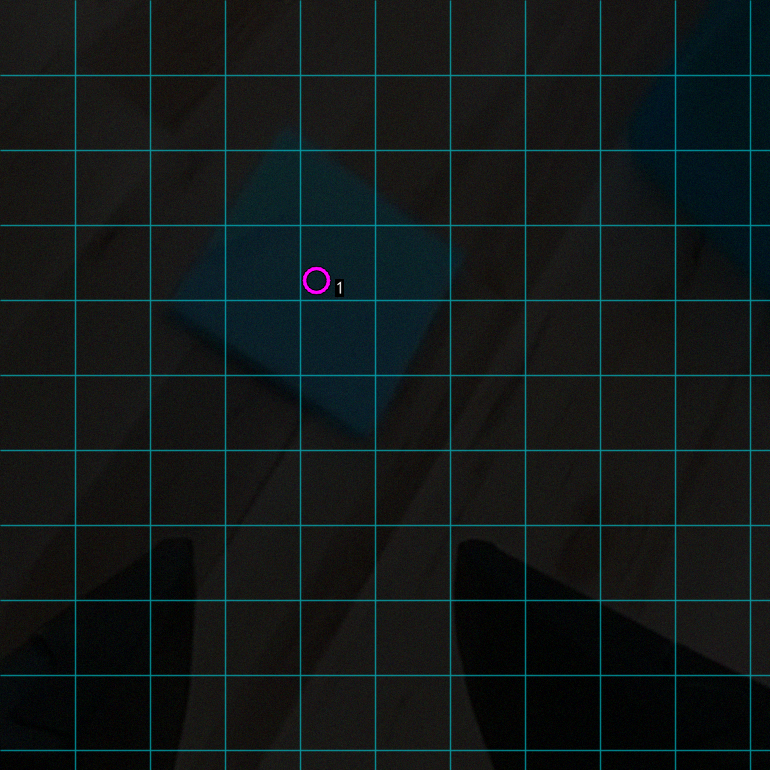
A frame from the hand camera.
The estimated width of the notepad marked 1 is 3.0 inches.
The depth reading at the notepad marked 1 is 10.1 inches.
